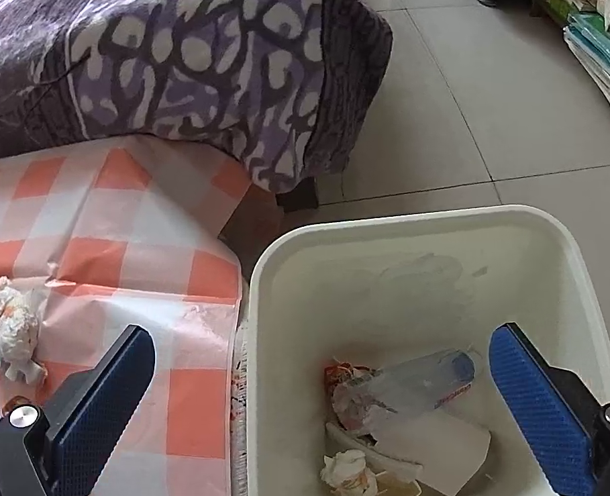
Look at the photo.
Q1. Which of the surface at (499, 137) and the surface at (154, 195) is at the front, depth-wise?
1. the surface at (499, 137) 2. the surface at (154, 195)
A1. 2.

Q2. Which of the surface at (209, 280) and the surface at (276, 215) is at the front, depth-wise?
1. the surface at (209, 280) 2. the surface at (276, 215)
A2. 1.

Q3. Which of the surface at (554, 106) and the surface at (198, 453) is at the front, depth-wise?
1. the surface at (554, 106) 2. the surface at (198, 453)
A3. 2.

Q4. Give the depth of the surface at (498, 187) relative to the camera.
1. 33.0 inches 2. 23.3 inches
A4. 2.

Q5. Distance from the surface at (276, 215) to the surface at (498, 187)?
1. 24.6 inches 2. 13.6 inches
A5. 2.

